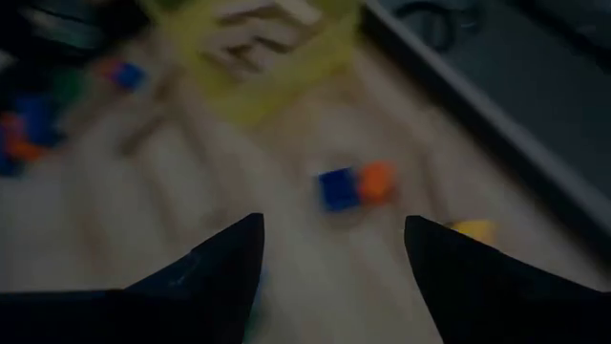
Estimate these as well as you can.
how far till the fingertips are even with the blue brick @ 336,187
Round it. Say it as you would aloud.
Sixteen centimetres.
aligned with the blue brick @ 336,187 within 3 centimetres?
No.
